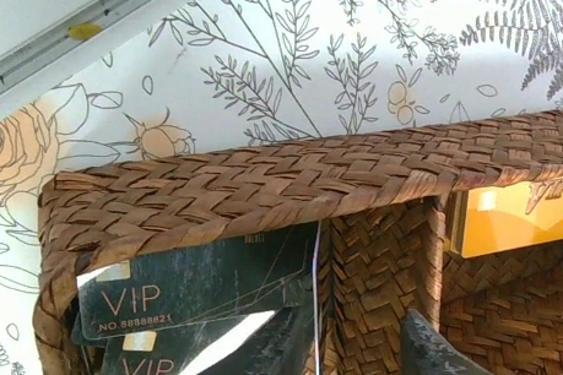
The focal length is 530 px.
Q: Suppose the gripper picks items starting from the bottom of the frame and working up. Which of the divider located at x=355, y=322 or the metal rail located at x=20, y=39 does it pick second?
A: The metal rail.
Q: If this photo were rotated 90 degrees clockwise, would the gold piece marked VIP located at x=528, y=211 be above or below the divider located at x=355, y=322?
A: Below.
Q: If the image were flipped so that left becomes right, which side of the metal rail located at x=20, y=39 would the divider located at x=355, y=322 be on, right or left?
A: Left.
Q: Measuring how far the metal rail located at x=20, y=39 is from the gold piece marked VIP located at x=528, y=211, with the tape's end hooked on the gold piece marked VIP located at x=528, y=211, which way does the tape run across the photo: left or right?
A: Left.
